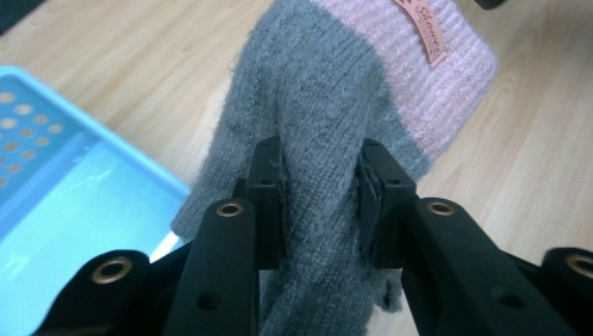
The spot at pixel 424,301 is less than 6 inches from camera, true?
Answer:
yep
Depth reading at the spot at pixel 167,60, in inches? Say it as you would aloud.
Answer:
thirteen inches
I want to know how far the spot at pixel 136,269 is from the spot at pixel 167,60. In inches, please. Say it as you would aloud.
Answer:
twelve inches
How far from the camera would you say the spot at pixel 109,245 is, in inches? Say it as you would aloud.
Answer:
ten inches
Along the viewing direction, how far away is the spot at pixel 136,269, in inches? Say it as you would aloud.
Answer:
two inches
